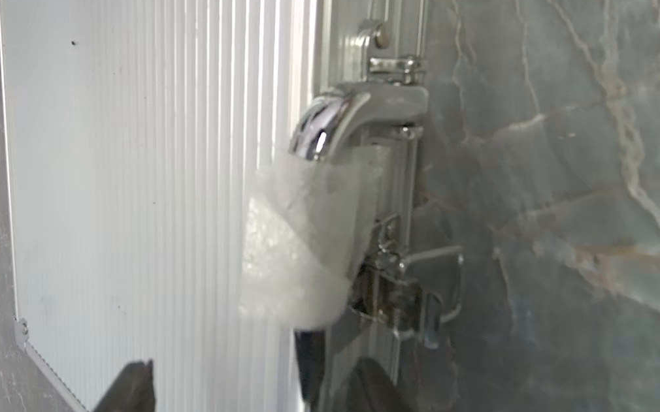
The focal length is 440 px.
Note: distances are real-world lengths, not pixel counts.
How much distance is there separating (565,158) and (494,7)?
44 mm

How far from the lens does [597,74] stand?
4.97 inches

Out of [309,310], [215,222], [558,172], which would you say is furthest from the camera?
[558,172]

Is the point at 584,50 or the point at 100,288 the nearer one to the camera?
the point at 584,50

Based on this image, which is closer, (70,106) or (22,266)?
(70,106)

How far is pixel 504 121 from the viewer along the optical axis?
0.460ft

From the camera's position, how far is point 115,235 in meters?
0.15

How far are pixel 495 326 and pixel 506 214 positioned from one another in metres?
0.03

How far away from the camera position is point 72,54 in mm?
153

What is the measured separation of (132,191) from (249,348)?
63 millimetres

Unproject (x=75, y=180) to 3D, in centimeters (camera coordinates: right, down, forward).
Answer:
(-10.5, -0.9, 16.7)

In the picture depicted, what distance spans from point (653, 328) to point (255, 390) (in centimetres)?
10.1

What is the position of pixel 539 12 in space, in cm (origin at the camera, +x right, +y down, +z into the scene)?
(5.6, -5.1, 12.9)

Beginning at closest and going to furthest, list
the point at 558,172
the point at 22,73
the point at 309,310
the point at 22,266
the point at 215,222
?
the point at 309,310 < the point at 215,222 < the point at 558,172 < the point at 22,73 < the point at 22,266

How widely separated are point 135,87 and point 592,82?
0.423 ft

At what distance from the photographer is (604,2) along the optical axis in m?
0.12

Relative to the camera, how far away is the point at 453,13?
140mm

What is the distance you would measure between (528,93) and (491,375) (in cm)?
8.3

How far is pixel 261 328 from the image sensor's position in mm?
110

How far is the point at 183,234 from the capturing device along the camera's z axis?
0.12 metres

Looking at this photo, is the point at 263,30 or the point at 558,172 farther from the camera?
the point at 558,172

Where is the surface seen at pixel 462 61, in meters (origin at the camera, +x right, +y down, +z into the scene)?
(0.040, -0.042, 0.142)

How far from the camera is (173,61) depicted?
0.12 meters
